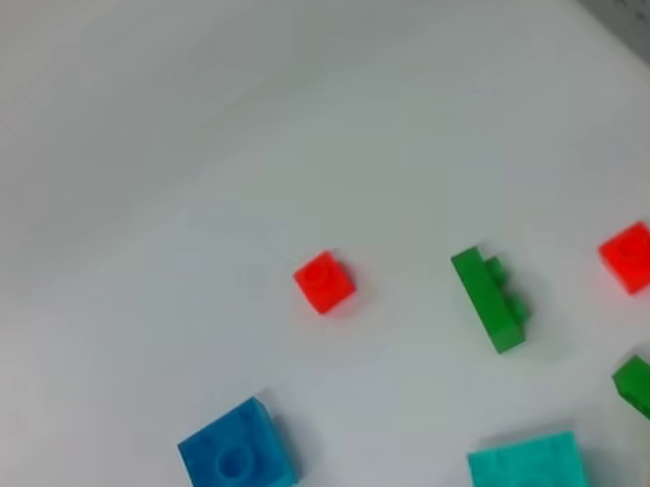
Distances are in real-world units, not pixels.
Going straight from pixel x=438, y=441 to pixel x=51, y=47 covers 11.0 inches.
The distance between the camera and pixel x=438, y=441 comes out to 12.4 inches.
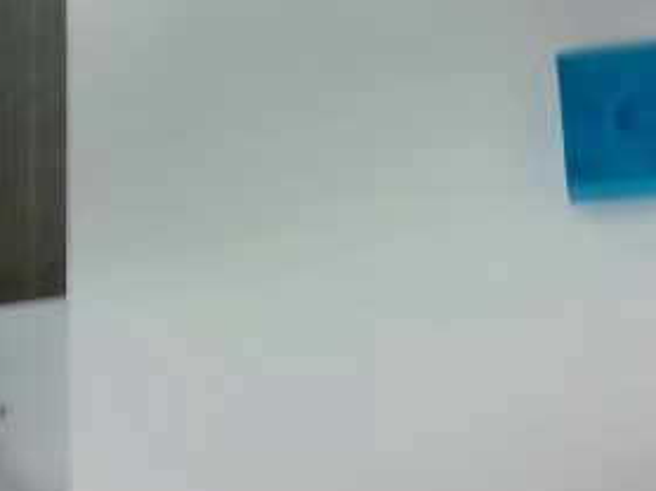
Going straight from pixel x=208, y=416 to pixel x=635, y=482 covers 3.4 inches.
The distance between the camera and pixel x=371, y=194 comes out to 12.4 inches.
